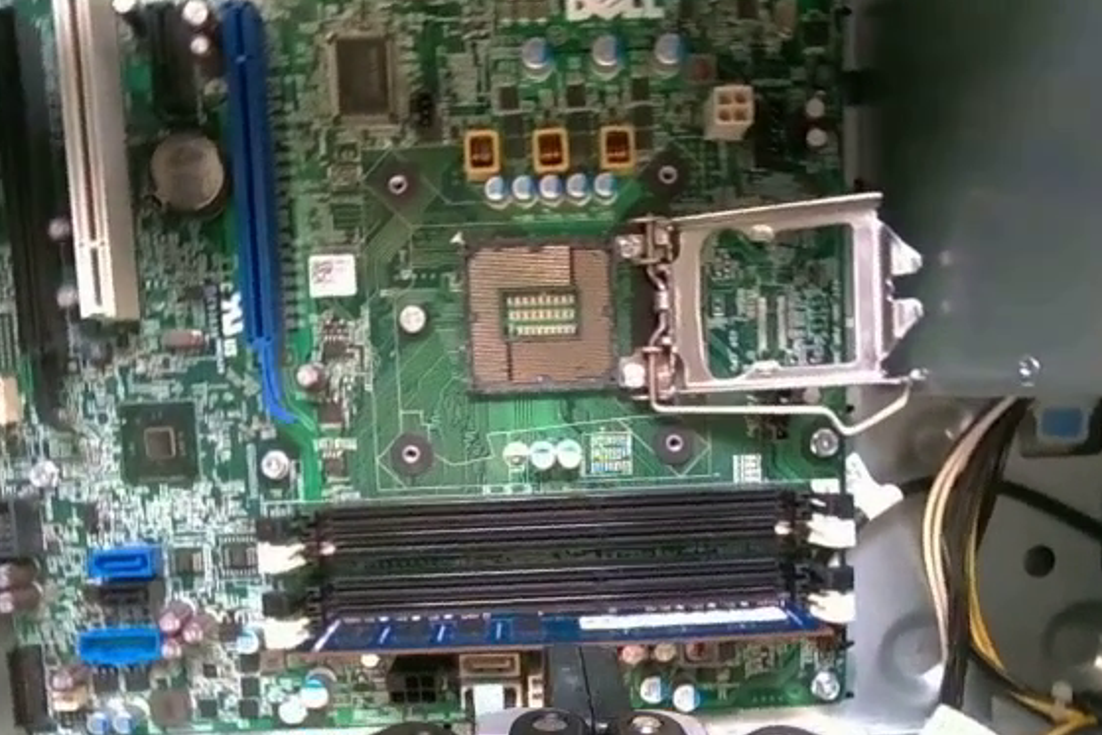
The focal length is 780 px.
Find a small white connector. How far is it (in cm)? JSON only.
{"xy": [730, 105], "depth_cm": 20.1}
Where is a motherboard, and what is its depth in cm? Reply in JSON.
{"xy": [345, 454], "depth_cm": 22.2}
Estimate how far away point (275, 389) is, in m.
0.206
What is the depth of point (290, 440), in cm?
22.1
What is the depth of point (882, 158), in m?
0.212
